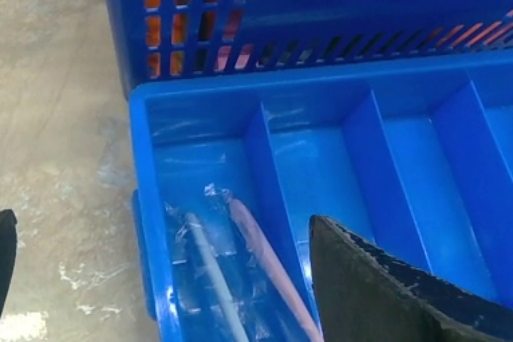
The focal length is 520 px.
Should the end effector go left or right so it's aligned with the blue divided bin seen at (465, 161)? Right.
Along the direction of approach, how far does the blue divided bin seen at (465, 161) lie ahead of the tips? Approx. 0.171 meters.
